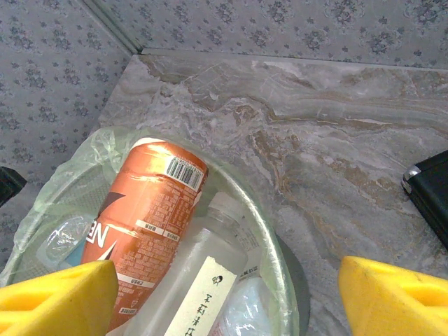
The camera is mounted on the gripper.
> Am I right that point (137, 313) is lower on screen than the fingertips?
Yes
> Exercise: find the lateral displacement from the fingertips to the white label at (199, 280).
0.7 inches left
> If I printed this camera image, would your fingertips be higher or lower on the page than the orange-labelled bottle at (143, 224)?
Lower
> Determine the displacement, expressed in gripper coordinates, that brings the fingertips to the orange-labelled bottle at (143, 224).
1.9 inches left; 1.0 inches down; 2.4 inches forward
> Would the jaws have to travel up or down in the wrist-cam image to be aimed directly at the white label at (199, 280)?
Down
